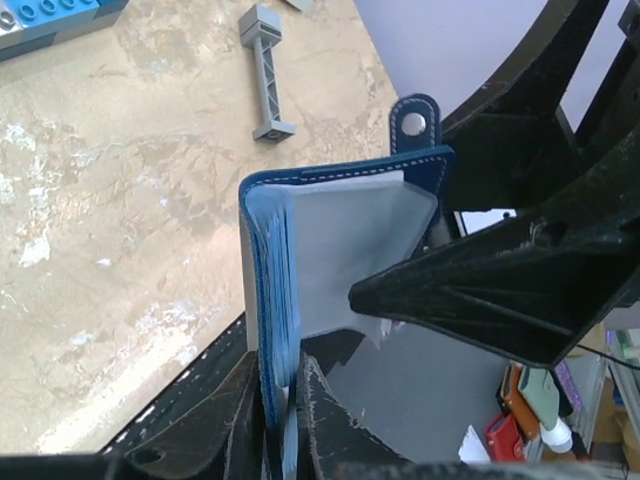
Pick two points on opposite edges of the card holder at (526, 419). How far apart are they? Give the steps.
True span ≈ 12.2 cm
Opposite edges: (508, 366), (528, 439)
Span in the image = √((528 - 508)² + (439 - 366)²) = 76 px
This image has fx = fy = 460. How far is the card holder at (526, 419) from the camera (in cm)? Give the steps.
Depth = focal length · true span / span in the image = 460 · 12.2 / 76 = 73.8 cm
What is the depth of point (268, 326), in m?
0.12
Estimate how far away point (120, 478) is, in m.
0.04
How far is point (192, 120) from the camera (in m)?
0.42
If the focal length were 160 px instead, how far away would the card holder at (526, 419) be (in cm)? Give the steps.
Depth = focal length · true span / span in the image = 160 · 12.2 / 76 = 25.7 cm
